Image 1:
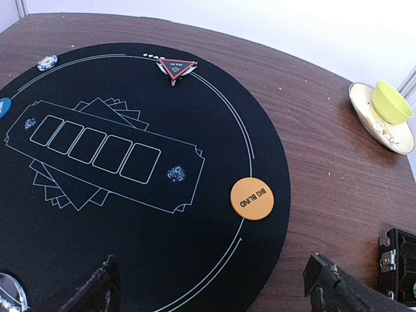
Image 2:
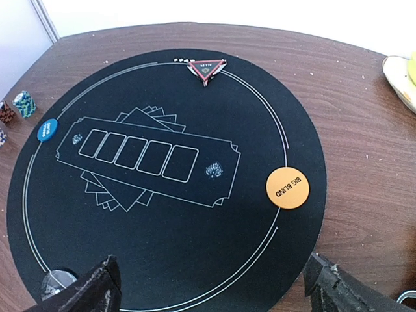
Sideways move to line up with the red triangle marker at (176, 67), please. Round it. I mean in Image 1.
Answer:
Left by 6 cm.
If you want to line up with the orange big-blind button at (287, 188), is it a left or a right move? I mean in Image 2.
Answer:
Right.
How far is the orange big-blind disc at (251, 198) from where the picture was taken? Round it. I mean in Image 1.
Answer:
23 cm.
